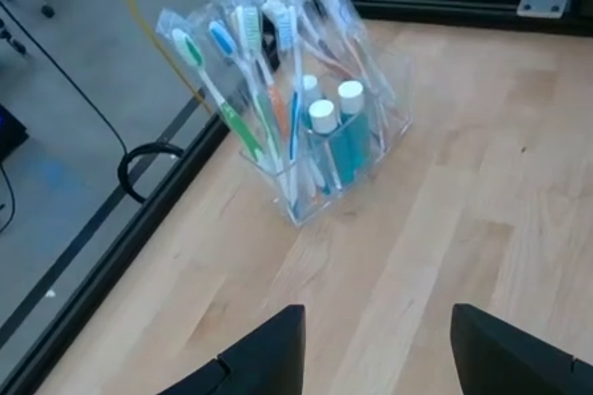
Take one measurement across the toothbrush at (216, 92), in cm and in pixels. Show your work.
Real size ≈ 13.1 cm
Edge pixels: (174, 28), (265, 166)
Size in pixels = sqrt((265 - 174)^2 + (166 - 28)^2) = 165 px
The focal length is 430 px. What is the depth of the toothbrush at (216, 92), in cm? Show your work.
Depth = focal length * real size / size in pixels = 430 * 13.1 / 165 = 34.1 cm
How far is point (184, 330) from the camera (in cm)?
39.7
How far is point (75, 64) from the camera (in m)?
2.447
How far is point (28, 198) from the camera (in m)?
1.881
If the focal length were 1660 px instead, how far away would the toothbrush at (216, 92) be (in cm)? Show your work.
Depth = focal length * real size / size in pixels = 1660 * 13.1 / 165 = 131.8 cm
